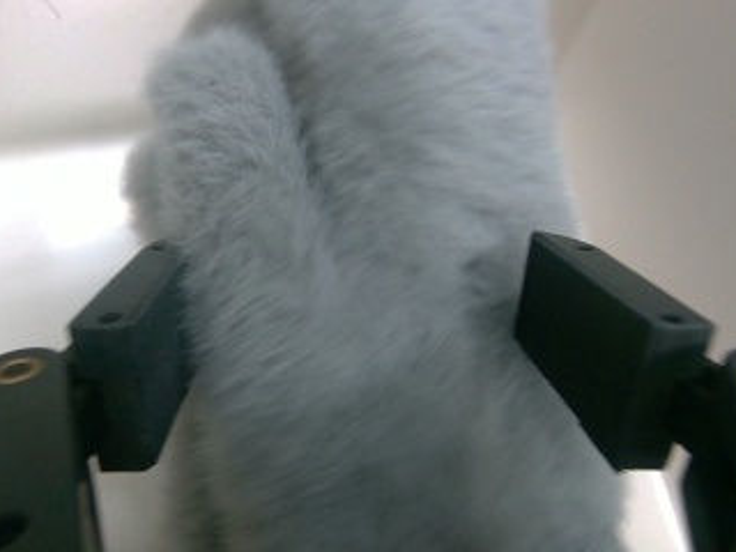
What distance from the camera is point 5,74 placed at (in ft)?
0.48

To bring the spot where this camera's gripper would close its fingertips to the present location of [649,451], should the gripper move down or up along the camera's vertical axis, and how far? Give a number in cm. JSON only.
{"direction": "down", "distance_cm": 2.5}

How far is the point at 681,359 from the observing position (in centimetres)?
7.6

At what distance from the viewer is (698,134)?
0.793 ft

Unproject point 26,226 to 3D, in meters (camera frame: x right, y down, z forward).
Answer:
(-0.099, -0.014, 0.137)

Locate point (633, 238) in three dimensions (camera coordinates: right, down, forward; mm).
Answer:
(109, -16, 212)

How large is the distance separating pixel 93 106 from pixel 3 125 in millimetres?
26

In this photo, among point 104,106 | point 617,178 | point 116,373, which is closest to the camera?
point 116,373

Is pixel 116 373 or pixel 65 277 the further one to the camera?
pixel 65 277

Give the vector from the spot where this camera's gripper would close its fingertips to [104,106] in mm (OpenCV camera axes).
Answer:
(-86, -56, 41)

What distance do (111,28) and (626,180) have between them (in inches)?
8.20

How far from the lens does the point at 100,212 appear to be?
0.473 ft

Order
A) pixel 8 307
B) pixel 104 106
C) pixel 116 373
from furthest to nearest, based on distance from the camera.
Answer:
pixel 104 106, pixel 8 307, pixel 116 373

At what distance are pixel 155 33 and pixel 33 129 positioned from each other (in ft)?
0.17

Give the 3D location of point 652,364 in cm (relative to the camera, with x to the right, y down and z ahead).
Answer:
(4.2, 1.3, 7.6)

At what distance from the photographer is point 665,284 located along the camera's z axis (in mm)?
211

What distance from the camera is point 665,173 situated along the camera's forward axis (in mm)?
228

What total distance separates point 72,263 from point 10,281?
1.6cm

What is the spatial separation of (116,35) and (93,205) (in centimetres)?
6.1

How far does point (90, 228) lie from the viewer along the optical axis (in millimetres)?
142

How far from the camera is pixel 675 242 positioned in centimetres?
21.9

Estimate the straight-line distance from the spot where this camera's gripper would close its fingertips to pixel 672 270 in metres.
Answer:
0.16

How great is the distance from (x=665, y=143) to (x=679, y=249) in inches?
2.00

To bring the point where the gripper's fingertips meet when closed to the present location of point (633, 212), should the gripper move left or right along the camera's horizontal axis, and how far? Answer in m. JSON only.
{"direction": "right", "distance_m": 0.108}

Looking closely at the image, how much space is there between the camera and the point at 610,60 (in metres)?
0.24

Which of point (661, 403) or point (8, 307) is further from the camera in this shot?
point (8, 307)

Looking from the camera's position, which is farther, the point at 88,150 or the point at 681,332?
the point at 88,150
